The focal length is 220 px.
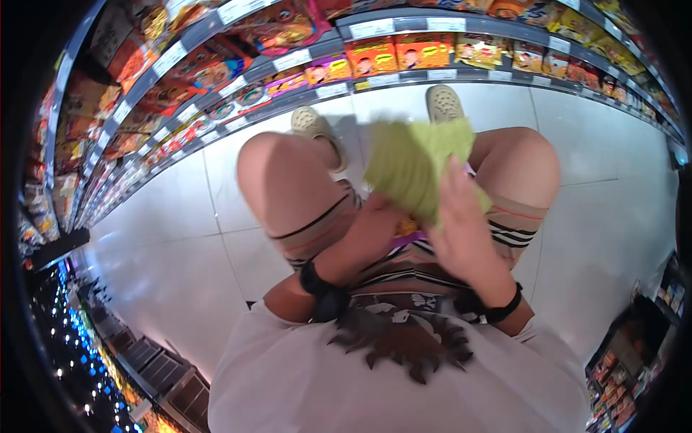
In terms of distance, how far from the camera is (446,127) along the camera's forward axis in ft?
0.844

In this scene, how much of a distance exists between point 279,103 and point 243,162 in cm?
46.5

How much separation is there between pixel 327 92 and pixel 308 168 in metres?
0.387

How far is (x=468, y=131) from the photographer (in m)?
0.260

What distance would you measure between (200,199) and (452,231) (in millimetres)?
1211

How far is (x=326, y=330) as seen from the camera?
0.904 ft

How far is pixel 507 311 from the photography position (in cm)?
27.2

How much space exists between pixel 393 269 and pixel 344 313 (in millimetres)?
153

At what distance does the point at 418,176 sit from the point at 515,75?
70.9cm

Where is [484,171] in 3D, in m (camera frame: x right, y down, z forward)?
(0.234, -0.088, 0.347)

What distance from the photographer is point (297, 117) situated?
74.3cm

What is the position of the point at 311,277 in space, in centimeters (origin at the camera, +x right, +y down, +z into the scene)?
(-6.5, 8.4, 30.9)

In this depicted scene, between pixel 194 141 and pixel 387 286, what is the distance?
0.938m

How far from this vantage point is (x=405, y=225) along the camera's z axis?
285 millimetres

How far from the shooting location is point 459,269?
26.4 cm

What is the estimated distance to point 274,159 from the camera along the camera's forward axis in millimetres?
323

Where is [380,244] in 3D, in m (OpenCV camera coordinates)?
(0.031, 0.032, 0.279)

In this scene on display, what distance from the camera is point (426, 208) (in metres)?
0.224
